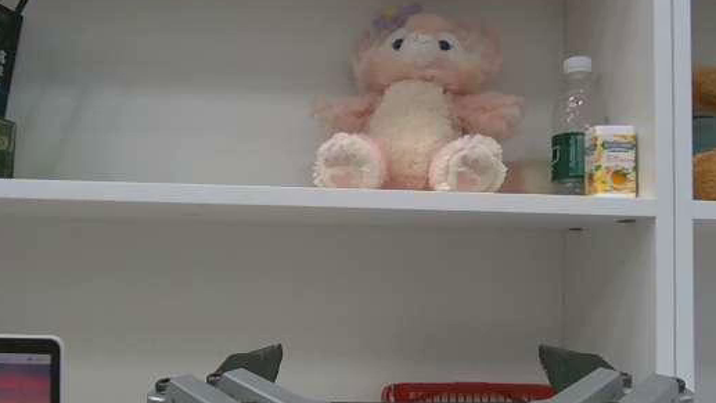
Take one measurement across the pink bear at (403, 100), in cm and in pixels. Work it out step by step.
Physical size: about 22.5 cm
Edges: (333, 99), (521, 104)
Apparent size = sqrt((521 - 333)^2 + (104 - 99)^2) = 188 px
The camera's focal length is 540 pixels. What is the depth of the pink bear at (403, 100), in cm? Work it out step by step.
Distance from the camera = focal length * physical size / apparent size = 540 * 22.5 / 188 = 64.6 cm
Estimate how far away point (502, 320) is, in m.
0.758
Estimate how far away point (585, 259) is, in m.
0.695
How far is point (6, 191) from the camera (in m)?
0.496
